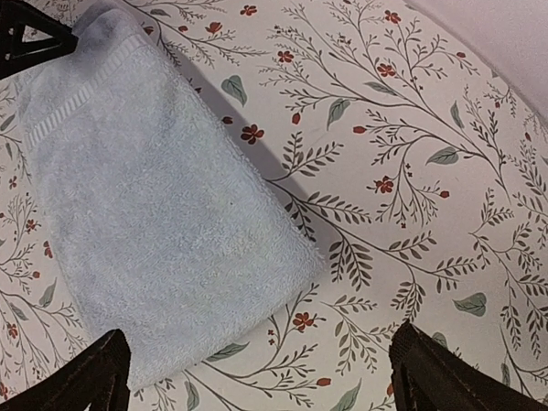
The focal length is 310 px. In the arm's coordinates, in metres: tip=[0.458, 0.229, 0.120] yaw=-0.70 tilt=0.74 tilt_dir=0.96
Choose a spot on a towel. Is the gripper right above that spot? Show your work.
Towel: at (177, 248)
Spot straight below the gripper: (273, 315)
Error right in the picture ≈ -0.068 m
Error up in the picture ≈ 0.047 m
Picture right, in the arm's axes = (cos(yaw), sin(yaw)) = (cos(-0.70), sin(-0.70)) = (0.765, -0.644)
Picture up, in the arm's axes = (-sin(yaw), cos(yaw)) = (0.644, 0.765)
Move = error right * picture right + error up * picture up = -0.068 * (0.765, -0.644) + 0.047 * (0.644, 0.765) = (-0.022, 0.080) m
Target = tip + move = (0.458, 0.229) + (-0.022, 0.080) = (0.436, 0.309) m
Distance to move = sqrt((-0.022)^2 + 0.080^2) = 0.083 m
Lined up (within 0.02 m)? 0.083 >= 0.02, so no
